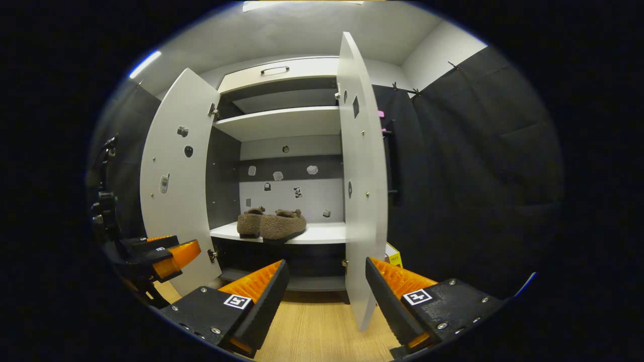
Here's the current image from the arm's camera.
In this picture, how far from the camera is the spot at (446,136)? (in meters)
0.726 meters

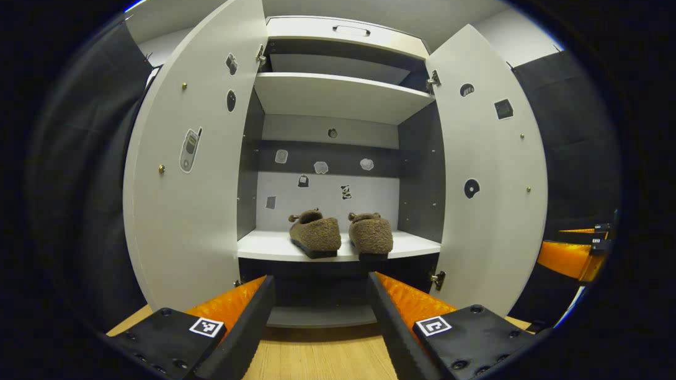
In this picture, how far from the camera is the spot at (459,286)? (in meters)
0.354 meters

